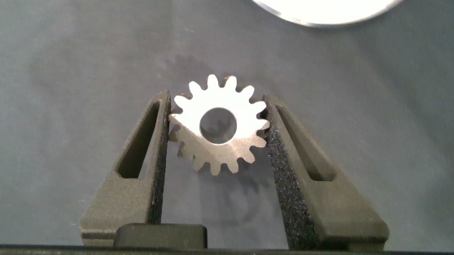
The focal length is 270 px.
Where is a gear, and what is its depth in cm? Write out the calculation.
Location: (216, 97)
Edges: (217, 79), (221, 165)
Apparent span = sqrt((221 - 217)^2 + (165 - 79)^2) = 86 px
Actual span: about 3.5 cm
Distance = focal length * actual span / apparent span = 270 * 3.5 / 86 = 11.0 cm
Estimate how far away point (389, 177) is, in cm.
17.5
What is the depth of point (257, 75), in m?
0.18
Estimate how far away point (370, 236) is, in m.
0.06
